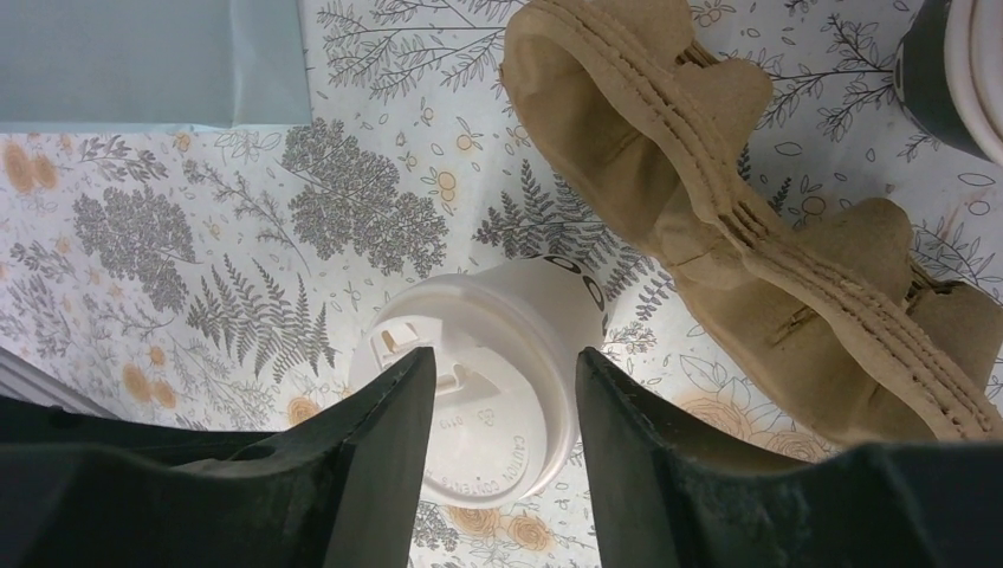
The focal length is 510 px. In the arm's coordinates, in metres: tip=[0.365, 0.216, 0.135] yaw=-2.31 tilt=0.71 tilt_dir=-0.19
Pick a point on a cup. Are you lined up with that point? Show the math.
Cup: at (506, 320)
Going straight down, the gripper lands at: (524, 334)
Offset right in the picture ≈ -0.005 m
Offset up in the picture ≈ 0.004 m
Picture right, in the arm's axes = (cos(yaw), sin(yaw)) = (cos(-2.31), sin(-2.31)) = (-0.674, -0.739)
Picture up, in the arm's axes = (-sin(yaw), cos(yaw)) = (0.739, -0.674)
Move = offset right * picture right + offset up * picture up = -0.005 * (-0.674, -0.739) + 0.004 * (0.739, -0.674) = (0.006, 0.001) m
Goal = tip + move = (0.365, 0.216) + (0.006, 0.001) = (0.371, 0.217) m
Distance to move = sqrt(0.006^2 + 0.001^2) = 0.006 m
Lined up (within 0.02 m)? 0.006 < 0.02, so yes
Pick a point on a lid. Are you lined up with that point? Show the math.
Lid: at (485, 456)
Going straight down, the gripper lands at: (524, 334)
Offset right in the picture ≈ -0.012 m
Offset up in the picture ≈ -0.045 m
Picture right, in the arm's axes = (cos(yaw), sin(yaw)) = (cos(-2.31), sin(-2.31)) = (-0.674, -0.739)
Picture up, in the arm's axes = (-sin(yaw), cos(yaw)) = (0.739, -0.674)
Move = offset right * picture right + offset up * picture up = -0.012 * (-0.674, -0.739) + (-0.045) * (0.739, -0.674) = (-0.025, 0.039) m
Goal = tip + move = (0.365, 0.216) + (-0.025, 0.039) = (0.340, 0.255) m
Distance to move = sqrt((-0.025)^2 + 0.039^2) = 0.046 m
Lined up (within 0.02 m)? 0.046 >= 0.02, so no
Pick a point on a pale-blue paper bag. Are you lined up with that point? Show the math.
Pale-blue paper bag: at (116, 65)
Going straight down, the gripper lands at: (524, 334)
Offset right in the picture ≈ -0.190 m
Offset up in the picture ≈ 0.092 m
Picture right, in the arm's axes = (cos(yaw), sin(yaw)) = (cos(-2.31), sin(-2.31)) = (-0.674, -0.739)
Picture up, in the arm's axes = (-sin(yaw), cos(yaw)) = (0.739, -0.674)
Move = offset right * picture right + offset up * picture up = -0.190 * (-0.674, -0.739) + 0.092 * (0.739, -0.674) = (0.196, 0.078) m
Goal = tip + move = (0.365, 0.216) + (0.196, 0.078) = (0.561, 0.294) m
Distance to move = sqrt(0.196^2 + 0.078^2) = 0.211 m
Lined up (within 0.02 m)? 0.211 >= 0.02, so no
